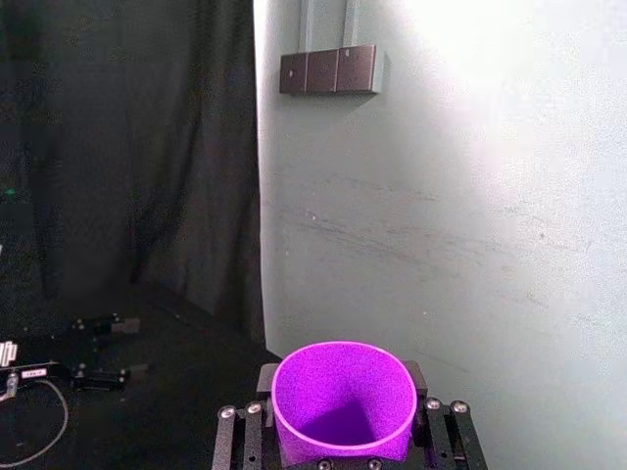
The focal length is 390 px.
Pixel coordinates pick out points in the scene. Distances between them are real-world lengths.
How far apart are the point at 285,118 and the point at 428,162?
400 mm

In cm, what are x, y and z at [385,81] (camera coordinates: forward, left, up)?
(78.0, -14.7, 31.2)

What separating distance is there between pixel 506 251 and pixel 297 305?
0.55 m

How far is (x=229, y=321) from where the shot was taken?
103.9 cm

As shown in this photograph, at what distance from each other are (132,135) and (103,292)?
356mm

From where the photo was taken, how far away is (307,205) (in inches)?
37.85

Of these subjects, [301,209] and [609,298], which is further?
[301,209]

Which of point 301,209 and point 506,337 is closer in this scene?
point 506,337

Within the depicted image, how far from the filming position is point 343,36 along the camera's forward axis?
82.3 centimetres

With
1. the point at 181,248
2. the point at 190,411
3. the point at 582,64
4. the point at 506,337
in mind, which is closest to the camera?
the point at 190,411

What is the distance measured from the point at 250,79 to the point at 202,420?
0.75 metres

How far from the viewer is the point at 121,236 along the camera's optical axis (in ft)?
2.91

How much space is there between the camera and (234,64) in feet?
3.04

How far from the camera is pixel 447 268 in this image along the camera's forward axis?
0.75 m

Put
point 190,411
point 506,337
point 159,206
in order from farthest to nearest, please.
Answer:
point 159,206 → point 506,337 → point 190,411

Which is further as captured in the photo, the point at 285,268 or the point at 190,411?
the point at 285,268

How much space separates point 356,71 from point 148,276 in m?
0.68

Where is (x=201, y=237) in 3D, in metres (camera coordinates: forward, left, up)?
(1.015, 0.294, -0.005)

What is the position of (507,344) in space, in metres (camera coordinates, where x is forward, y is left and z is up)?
(0.691, -0.352, -0.196)

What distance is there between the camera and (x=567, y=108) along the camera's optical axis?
585 mm

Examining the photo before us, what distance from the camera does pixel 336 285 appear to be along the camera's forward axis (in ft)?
3.07

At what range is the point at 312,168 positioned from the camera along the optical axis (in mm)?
933

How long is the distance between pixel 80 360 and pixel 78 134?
0.54m
